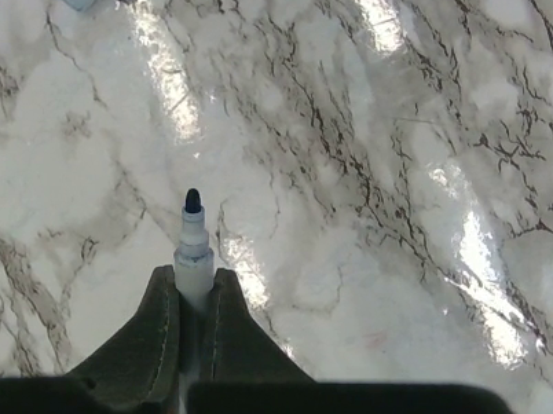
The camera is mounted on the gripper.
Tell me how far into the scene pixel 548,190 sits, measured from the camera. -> About 0.226 m from the camera.
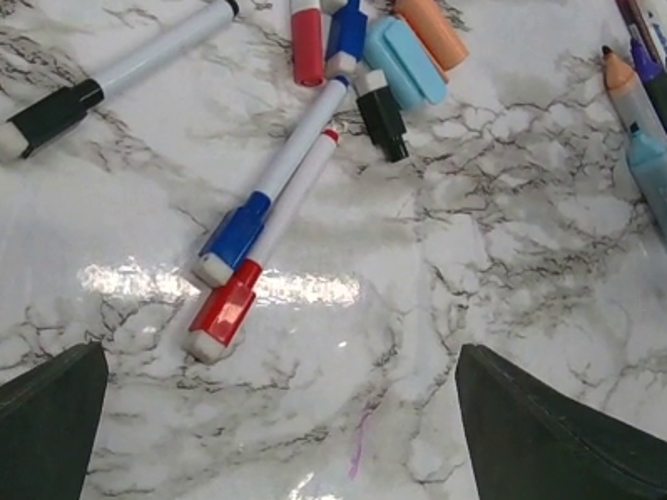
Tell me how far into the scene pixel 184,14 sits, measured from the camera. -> About 0.256 m from the camera.
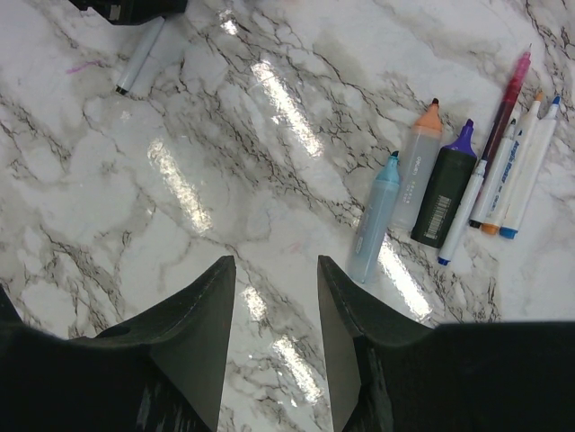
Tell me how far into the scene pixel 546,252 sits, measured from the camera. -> About 0.271 m from the camera.
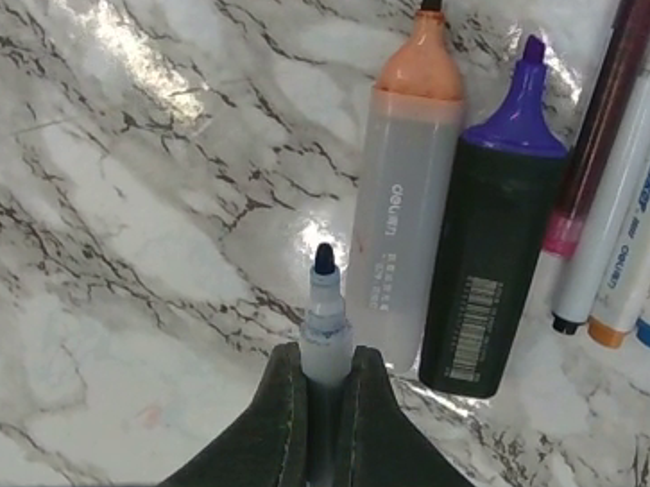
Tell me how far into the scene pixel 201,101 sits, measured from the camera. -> About 0.198 m from the camera.
